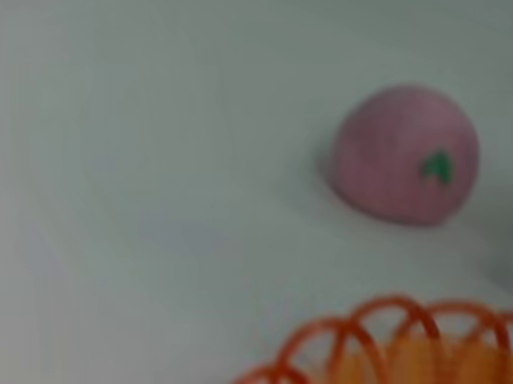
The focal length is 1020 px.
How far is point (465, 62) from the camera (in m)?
0.621
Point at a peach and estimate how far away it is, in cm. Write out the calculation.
Location: (406, 154)
Edge pixels: (339, 125), (474, 183)
Apparent span = sqrt((474 - 339)**2 + (183 - 125)**2) = 147 px
Physical span ~ 6.2 cm
Depth = focal length * physical span / apparent span = 1020 * 6.2 / 147 = 43.0 cm
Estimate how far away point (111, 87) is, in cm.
47.7
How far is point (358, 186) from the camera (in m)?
0.432
